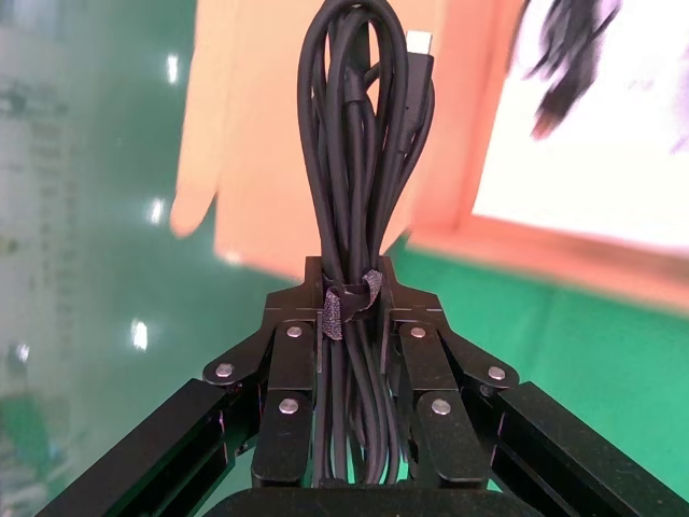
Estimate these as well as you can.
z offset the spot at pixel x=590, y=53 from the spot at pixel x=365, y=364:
4in
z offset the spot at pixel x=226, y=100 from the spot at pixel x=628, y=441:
5in
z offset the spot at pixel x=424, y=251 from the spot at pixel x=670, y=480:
3in
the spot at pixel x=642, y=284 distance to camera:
9in
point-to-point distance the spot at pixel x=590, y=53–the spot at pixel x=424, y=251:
6in
